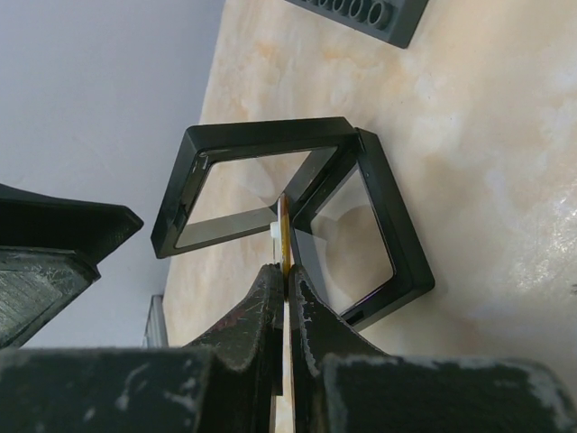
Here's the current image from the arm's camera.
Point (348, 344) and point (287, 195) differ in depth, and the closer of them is point (348, 344).
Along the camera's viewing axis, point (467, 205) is 117 mm out.
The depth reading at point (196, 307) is 396 mm.
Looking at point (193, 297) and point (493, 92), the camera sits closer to point (493, 92).
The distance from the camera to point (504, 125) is 108 mm.
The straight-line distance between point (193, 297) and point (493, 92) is 357 mm.
